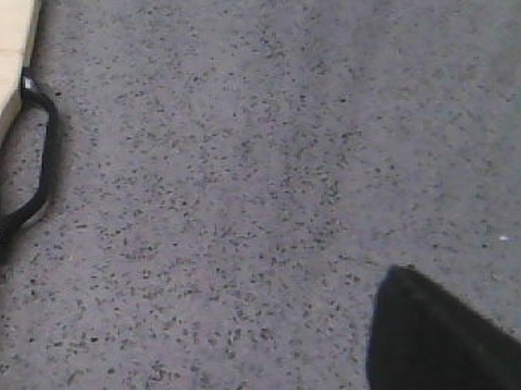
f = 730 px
how far do the fingers have to go forward to get to the black handle
Give it in cm. Digits only.
17.2
is it lined up with the black handle within 5 cm or not
(yes/no)
no
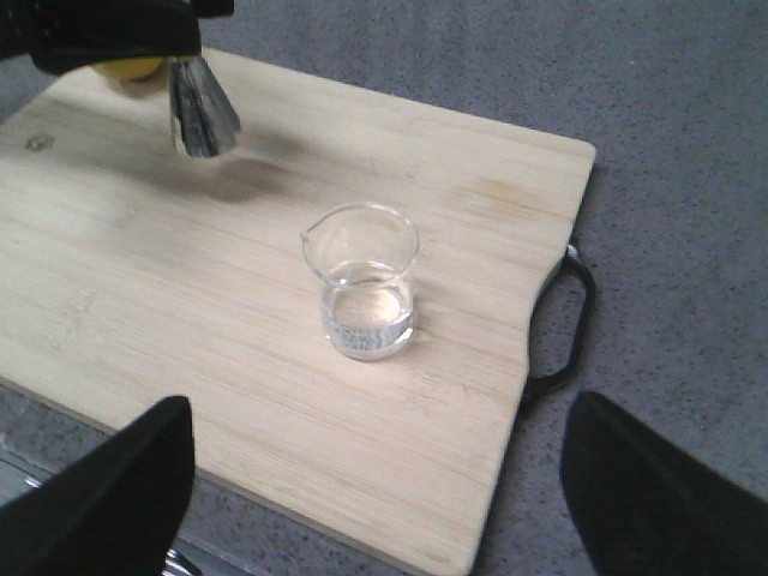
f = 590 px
how far do the fingers have to go forward to get to the lemon
Give it in cm. Digits only.
33.9
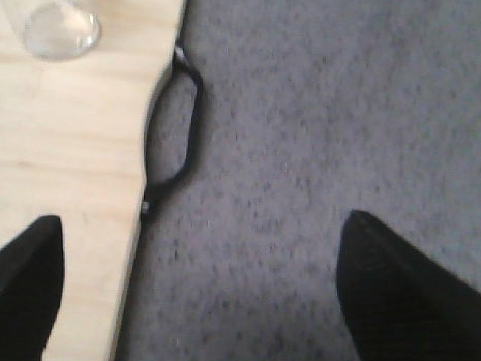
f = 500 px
how far do the fingers have to go forward to get to the black handle
Give it in cm. Digits only.
11.6
